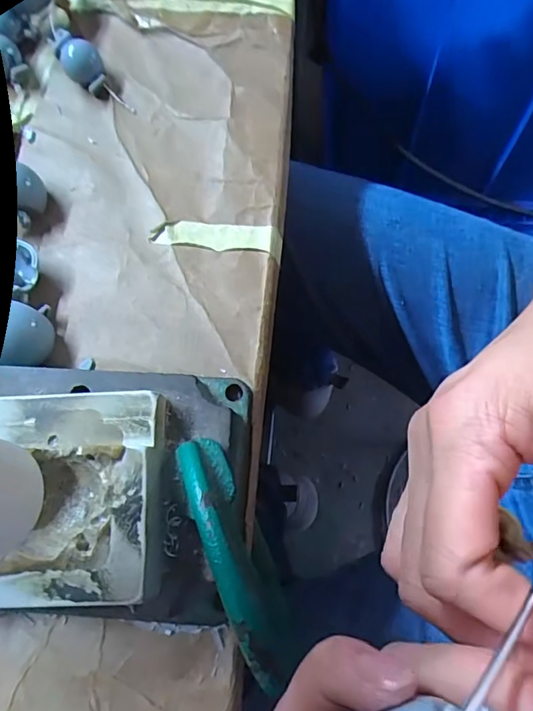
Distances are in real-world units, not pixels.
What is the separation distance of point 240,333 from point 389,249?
15.2 cm

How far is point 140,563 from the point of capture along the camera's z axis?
0.183 m

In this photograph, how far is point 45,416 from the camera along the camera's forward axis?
211 mm

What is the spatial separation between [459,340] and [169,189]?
0.767 feet

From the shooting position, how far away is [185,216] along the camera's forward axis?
28.9 cm

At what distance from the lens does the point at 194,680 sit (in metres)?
0.219

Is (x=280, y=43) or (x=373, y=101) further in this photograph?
(x=373, y=101)

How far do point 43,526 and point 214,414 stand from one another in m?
0.082

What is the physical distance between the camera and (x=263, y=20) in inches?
13.07

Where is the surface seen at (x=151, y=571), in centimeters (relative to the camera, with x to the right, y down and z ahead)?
(-4.7, 8.8, 20.3)

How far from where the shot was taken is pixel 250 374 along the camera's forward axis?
25.9 cm

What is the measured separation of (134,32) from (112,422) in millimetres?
273

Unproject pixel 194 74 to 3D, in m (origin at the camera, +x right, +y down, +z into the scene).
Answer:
(-0.046, -0.181, 0.321)

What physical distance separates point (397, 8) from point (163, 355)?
39.2 cm

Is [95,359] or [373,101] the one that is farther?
[373,101]

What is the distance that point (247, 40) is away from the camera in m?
0.325

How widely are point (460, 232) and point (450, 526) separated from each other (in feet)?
0.977

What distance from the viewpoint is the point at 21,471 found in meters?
0.138

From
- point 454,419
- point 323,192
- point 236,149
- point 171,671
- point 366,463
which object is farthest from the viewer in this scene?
point 366,463

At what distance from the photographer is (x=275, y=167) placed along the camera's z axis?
29.8 centimetres

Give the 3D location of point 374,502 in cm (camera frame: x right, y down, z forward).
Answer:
(19.5, 26.6, 90.0)

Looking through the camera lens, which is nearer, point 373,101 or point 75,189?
point 75,189

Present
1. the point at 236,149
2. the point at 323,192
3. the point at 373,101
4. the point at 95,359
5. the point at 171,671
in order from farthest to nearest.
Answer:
the point at 373,101
the point at 323,192
the point at 236,149
the point at 95,359
the point at 171,671
